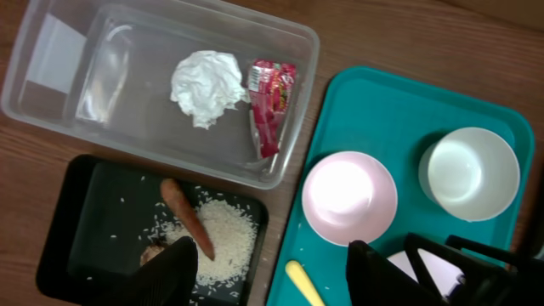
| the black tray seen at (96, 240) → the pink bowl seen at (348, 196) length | 36.1 centimetres |
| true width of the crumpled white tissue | 9.4 centimetres |
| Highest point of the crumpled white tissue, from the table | 6.7 centimetres |
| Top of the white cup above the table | 4.8 centimetres |
